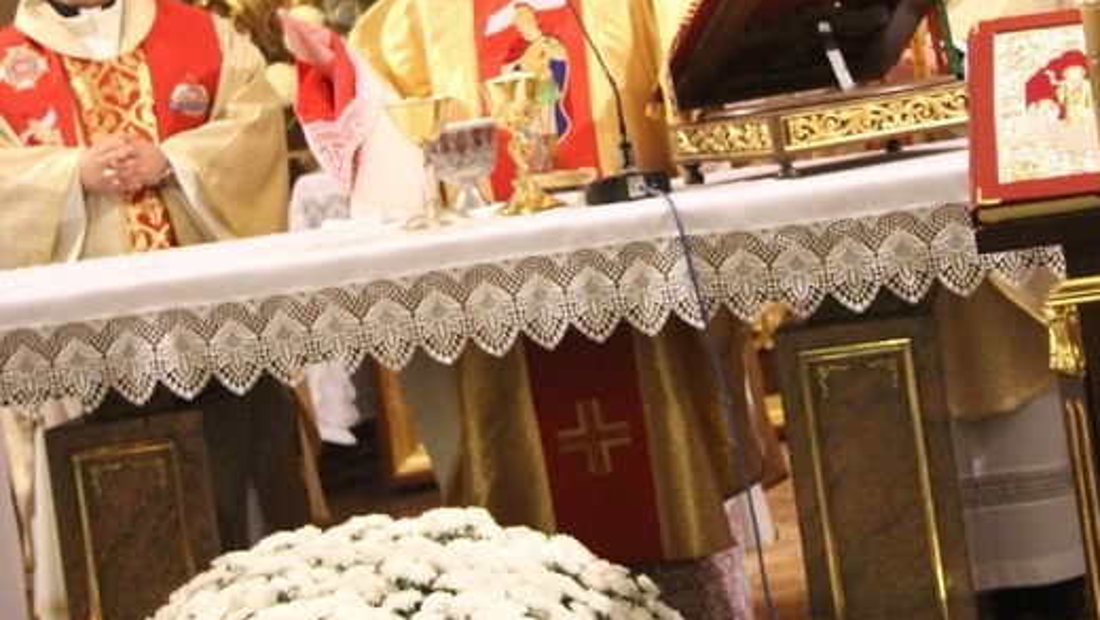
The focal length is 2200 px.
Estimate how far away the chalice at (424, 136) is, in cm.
368.9
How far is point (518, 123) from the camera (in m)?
3.72
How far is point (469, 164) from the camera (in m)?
3.71
